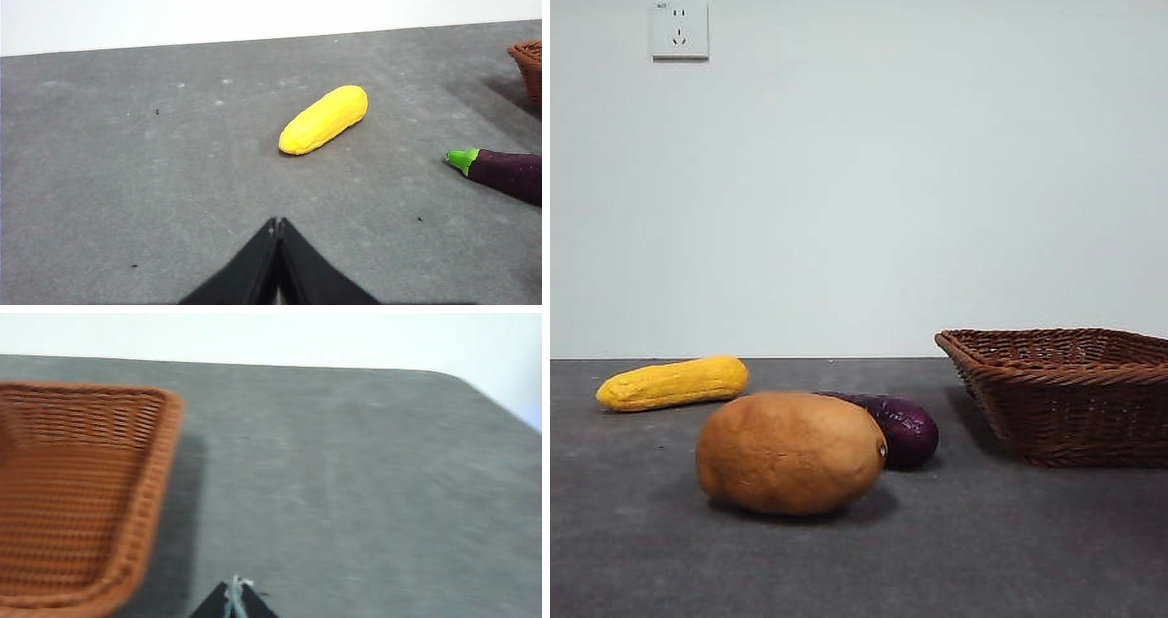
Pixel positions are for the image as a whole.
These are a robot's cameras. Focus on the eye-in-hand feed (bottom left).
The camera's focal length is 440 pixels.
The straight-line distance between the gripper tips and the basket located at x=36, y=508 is 25.8 cm.
